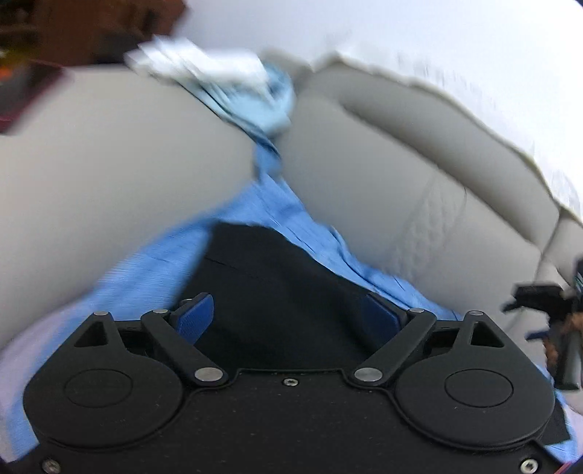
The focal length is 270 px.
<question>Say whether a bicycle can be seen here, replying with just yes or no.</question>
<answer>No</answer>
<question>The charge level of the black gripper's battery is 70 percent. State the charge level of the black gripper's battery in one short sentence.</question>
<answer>The black gripper's battery is at 70 percent charge.</answer>
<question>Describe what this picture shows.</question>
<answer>A black two-fingered gripper is held in front of a beige padded sofa with blue fabric along its seat and a bundle of white and light blue cloth on top.</answer>
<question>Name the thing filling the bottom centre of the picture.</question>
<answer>a black robot gripper</answer>
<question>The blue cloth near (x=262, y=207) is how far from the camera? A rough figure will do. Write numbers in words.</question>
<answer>four hundred sixty-two millimetres</answer>
